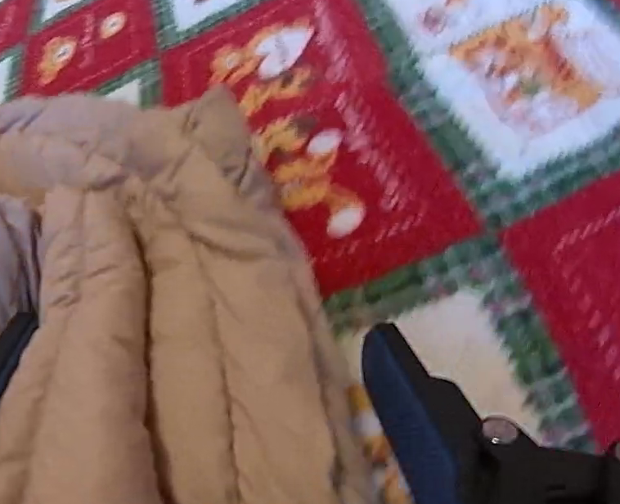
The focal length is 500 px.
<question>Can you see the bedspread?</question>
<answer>yes</answer>
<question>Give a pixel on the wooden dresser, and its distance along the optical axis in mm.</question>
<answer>There isn't a wooden dresser in this view.</answer>
